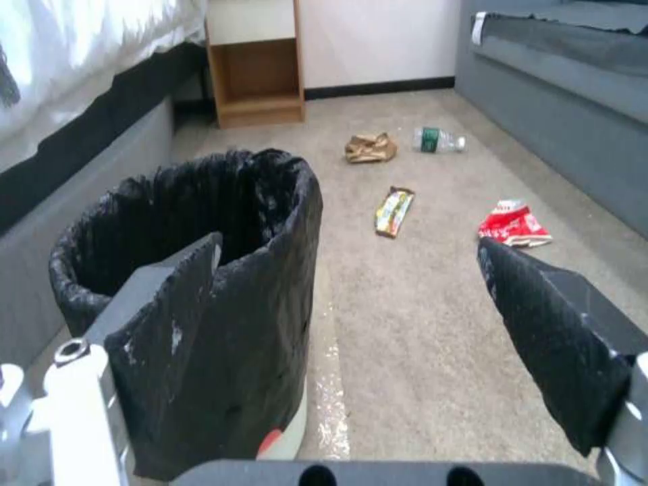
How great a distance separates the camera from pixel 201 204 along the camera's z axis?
449 millimetres

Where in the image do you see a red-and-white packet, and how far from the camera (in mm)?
(514,223), 765 mm

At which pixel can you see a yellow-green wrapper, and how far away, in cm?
(394, 210), 87.9 cm

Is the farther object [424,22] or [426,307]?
[424,22]

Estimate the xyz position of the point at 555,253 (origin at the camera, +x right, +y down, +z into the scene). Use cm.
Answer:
(50.7, 1.5, 71.8)

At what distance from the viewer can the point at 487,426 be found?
458 mm

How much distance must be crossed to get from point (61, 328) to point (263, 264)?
22.73 inches

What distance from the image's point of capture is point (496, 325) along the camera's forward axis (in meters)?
0.586

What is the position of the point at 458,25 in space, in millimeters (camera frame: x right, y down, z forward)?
(674, -833, 1654)

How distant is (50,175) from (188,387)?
544 mm

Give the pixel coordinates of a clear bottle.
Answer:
(437, 139)

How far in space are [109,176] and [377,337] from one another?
647 millimetres

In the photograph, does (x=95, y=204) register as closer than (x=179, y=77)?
Yes

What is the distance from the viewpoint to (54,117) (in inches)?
22.76

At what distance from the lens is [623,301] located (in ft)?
1.991

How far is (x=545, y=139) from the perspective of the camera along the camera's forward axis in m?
1.015

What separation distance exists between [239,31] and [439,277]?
1.133 metres

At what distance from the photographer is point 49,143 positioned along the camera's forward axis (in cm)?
59.1

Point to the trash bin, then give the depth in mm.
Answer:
[263, 324], 287 mm

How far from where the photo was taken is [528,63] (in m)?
1.043

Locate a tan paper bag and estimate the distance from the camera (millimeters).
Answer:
(370, 148), 1122 millimeters
